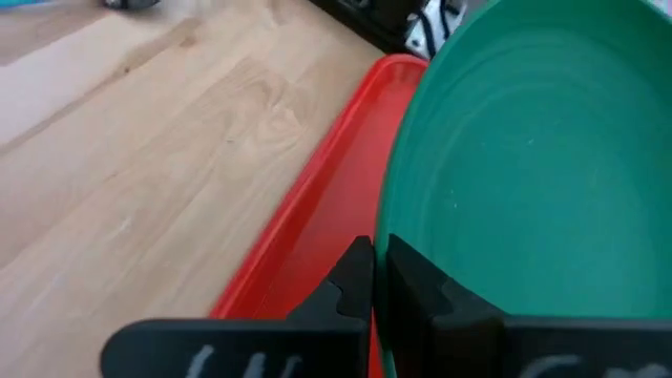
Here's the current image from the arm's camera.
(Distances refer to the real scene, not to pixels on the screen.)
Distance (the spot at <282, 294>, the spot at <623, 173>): 19.4 cm.
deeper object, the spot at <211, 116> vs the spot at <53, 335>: The spot at <211, 116>.
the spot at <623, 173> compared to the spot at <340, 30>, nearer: The spot at <623, 173>.
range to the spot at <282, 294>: 20.6 cm.
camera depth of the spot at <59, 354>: 15.4 cm.
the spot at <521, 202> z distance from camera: 14.8 cm.
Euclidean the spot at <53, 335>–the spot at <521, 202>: 22.2 cm.
